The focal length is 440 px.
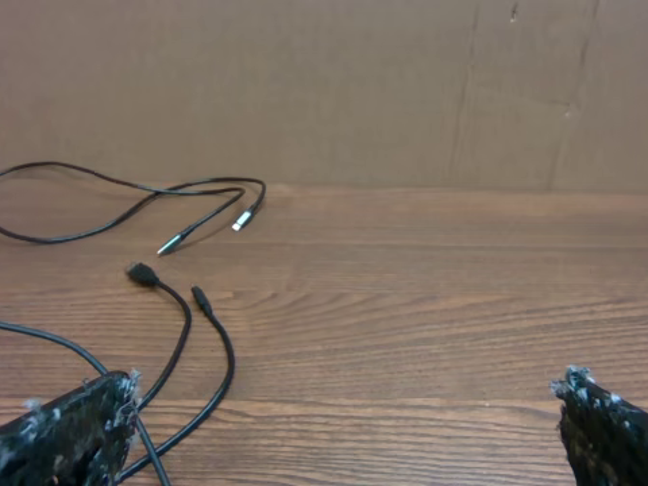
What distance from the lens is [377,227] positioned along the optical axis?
0.515 metres

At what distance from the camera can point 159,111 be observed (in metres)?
0.592

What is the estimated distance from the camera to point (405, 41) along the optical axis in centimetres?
53.4

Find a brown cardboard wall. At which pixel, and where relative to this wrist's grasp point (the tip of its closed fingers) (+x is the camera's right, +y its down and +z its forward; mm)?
(529, 80), offset (260, -244, 451)

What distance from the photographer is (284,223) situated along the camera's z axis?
52.5cm

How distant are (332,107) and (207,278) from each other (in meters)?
0.288

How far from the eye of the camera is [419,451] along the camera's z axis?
265 mm

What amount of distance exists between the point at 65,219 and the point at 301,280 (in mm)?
306

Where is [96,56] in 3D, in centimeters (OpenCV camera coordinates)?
(-28.2, -23.3, 56.4)

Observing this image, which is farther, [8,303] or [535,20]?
[535,20]

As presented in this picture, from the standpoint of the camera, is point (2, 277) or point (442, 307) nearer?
point (442, 307)

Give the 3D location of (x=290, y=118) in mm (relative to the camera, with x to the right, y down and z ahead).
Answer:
(-43, -165, 587)

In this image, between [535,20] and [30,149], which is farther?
[30,149]

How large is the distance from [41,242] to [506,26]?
586 millimetres

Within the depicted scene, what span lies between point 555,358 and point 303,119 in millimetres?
417

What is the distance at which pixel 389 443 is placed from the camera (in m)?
0.271

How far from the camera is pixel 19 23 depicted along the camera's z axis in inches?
21.71

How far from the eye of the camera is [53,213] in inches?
21.43
